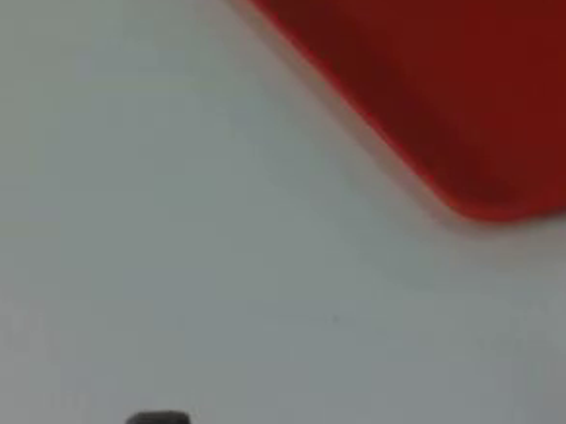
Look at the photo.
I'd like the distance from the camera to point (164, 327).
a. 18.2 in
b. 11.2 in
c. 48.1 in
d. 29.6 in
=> a.
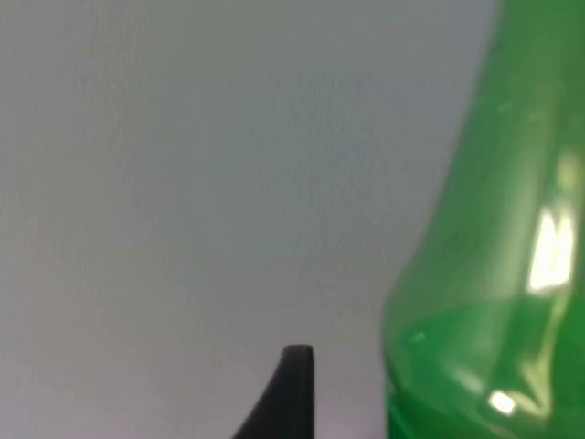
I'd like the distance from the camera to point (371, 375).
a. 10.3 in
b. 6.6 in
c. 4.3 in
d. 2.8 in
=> a.
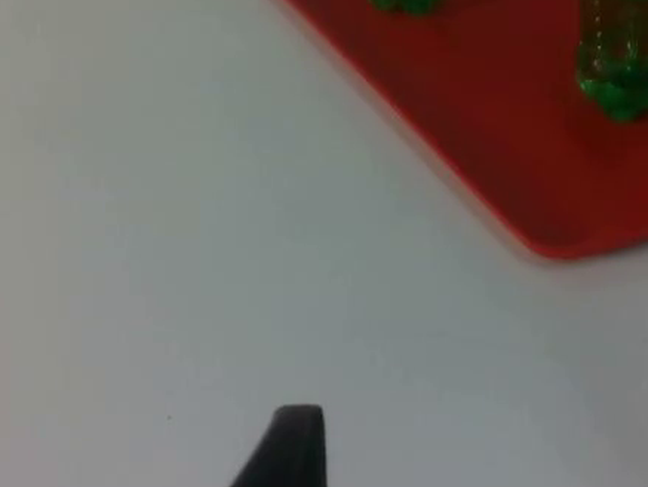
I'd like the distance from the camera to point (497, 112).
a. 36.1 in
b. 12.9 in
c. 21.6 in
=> c.
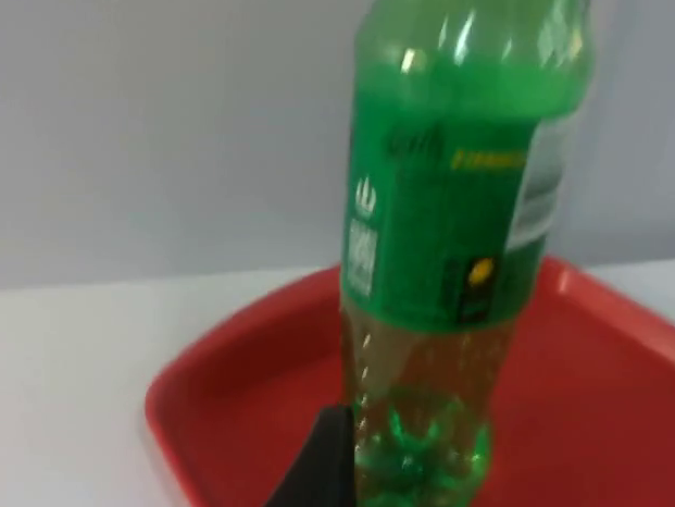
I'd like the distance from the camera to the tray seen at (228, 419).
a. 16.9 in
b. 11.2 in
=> b.
